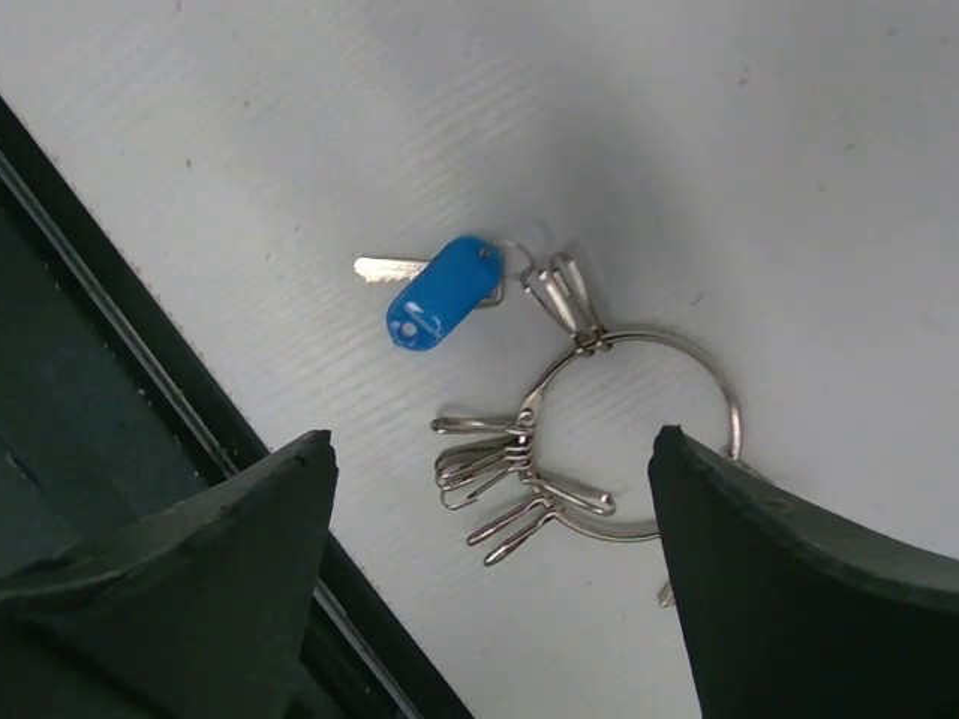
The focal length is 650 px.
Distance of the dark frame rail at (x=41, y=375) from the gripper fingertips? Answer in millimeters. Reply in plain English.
201 mm away.
